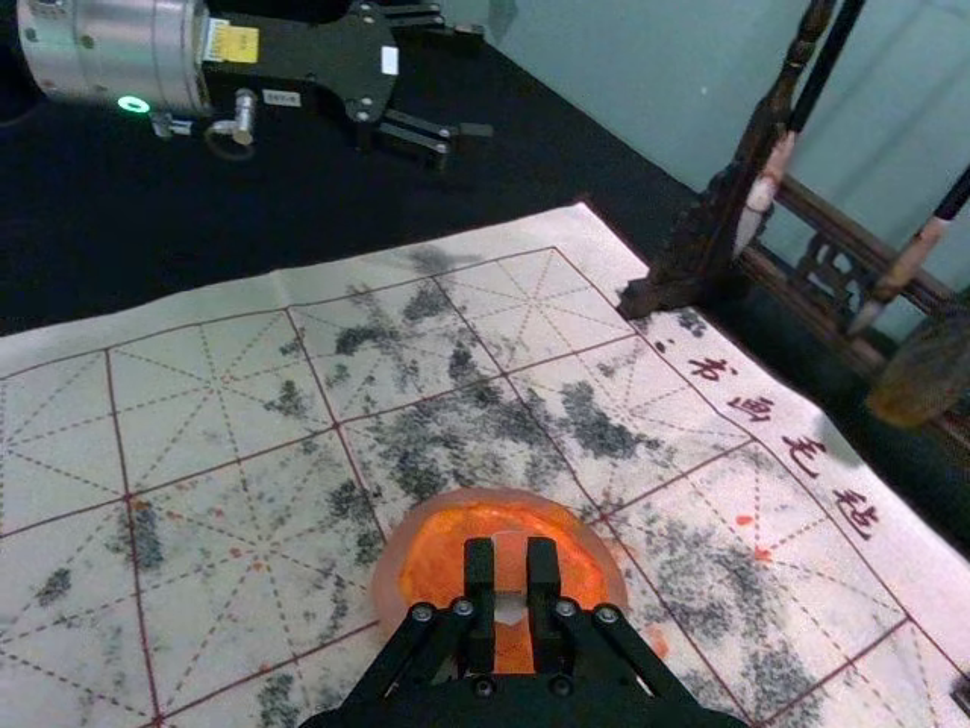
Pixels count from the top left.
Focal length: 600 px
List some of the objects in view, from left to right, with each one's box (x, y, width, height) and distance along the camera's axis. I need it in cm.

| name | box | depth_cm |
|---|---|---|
| white calligraphy practice cloth | [0, 205, 970, 523] | 27.3 |
| calligraphy brush | [734, 0, 131, 258] | 31.2 |
| calligraphy brush | [847, 167, 123, 170] | 24.8 |
| calligraphy brush | [867, 288, 103, 140] | 24.0 |

